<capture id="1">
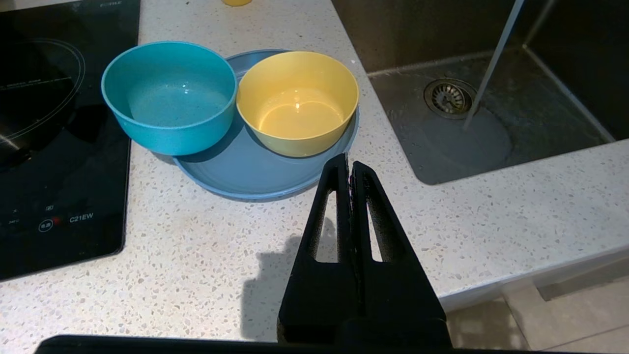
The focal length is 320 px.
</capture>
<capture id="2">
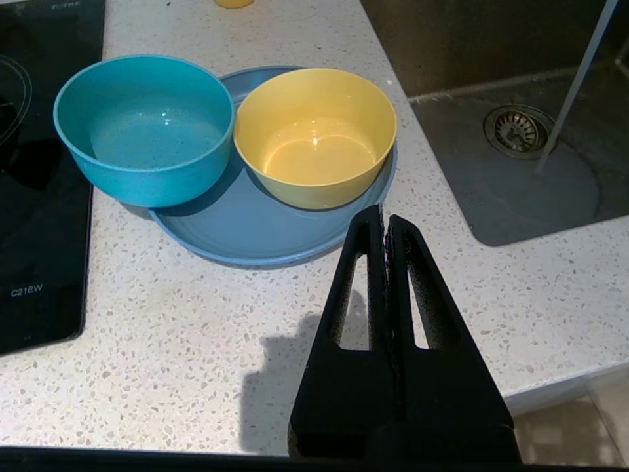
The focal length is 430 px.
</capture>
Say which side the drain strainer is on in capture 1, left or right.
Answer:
right
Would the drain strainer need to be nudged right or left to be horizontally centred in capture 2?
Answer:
left
